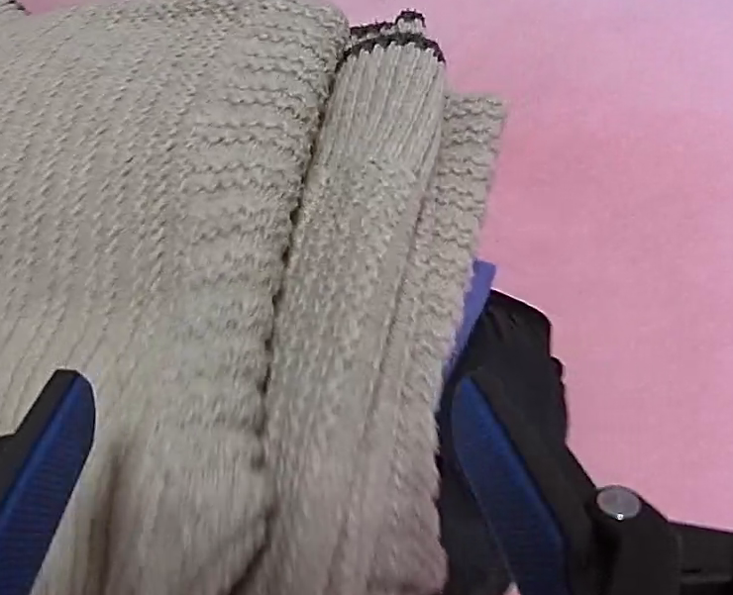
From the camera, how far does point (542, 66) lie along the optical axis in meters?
0.469

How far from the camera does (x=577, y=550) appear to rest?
0.073 m

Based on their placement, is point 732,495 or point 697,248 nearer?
point 732,495

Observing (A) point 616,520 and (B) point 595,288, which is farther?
(B) point 595,288

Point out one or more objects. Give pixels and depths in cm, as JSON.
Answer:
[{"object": "folded sweater", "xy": [124, 250], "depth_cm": 15.9}, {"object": "black garment", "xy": [510, 359], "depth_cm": 25.9}]

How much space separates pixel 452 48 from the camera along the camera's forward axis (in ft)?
1.647

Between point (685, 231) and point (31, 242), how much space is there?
0.383 metres

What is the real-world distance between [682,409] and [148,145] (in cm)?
31.5

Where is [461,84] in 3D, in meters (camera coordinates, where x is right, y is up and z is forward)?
(0.082, 0.174, 0.476)

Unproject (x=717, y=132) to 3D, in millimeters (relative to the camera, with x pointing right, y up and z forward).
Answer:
(279, 116, 401)

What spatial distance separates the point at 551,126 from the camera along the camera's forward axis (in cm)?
43.5

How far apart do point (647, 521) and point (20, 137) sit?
20.3 centimetres

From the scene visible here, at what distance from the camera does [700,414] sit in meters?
0.313

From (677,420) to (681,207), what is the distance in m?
0.151

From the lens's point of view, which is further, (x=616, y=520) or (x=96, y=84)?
(x=96, y=84)

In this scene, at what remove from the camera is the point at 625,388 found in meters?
0.331

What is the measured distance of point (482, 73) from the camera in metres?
0.477

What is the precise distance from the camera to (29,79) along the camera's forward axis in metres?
0.187
